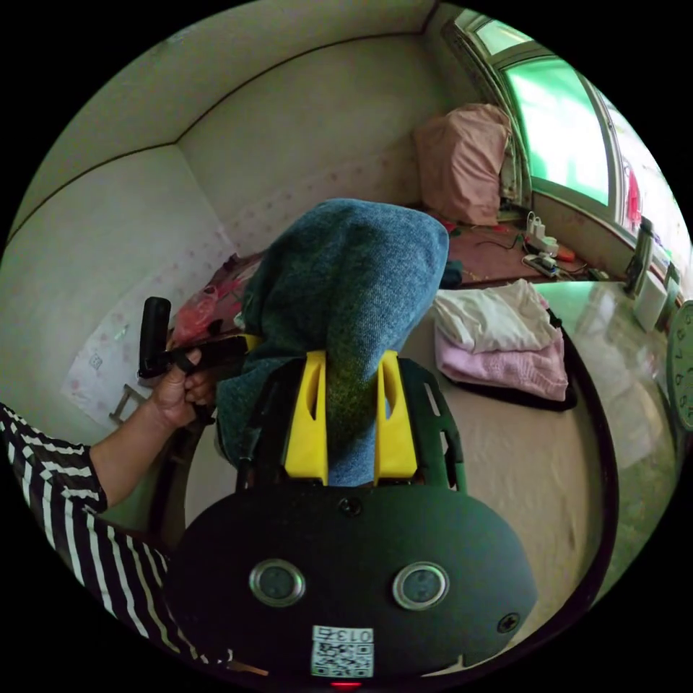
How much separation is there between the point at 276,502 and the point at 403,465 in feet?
0.136

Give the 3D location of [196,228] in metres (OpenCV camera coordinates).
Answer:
(-1.886, -1.556, 1.813)

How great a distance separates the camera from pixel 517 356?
0.308 m

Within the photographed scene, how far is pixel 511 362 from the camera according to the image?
1.023 ft

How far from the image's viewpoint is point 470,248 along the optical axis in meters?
0.884

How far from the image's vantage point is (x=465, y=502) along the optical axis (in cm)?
4.3

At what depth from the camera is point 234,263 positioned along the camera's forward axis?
242.4 centimetres

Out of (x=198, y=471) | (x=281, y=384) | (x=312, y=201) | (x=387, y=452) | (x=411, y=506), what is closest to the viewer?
(x=411, y=506)

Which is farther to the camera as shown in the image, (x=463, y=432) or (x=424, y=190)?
(x=424, y=190)

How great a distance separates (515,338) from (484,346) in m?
0.076

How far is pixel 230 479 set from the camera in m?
0.412

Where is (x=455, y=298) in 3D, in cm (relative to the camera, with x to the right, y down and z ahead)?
(25.7, -13.0, 43.1)

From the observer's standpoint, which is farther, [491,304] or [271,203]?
[271,203]

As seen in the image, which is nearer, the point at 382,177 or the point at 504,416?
the point at 504,416

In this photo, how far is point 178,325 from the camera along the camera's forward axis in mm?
1211

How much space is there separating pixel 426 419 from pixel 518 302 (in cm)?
52.2

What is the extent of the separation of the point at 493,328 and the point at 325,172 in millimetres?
2444

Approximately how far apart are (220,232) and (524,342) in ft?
10.701

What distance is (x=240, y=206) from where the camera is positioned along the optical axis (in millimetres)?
2010

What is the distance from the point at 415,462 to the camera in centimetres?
6.1

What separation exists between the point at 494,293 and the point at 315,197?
2.367 m

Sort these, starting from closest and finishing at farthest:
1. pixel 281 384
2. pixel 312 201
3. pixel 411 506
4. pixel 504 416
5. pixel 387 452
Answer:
1. pixel 411 506
2. pixel 387 452
3. pixel 281 384
4. pixel 504 416
5. pixel 312 201

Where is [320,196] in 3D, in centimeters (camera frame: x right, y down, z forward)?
(-31.6, -181.4, 192.3)
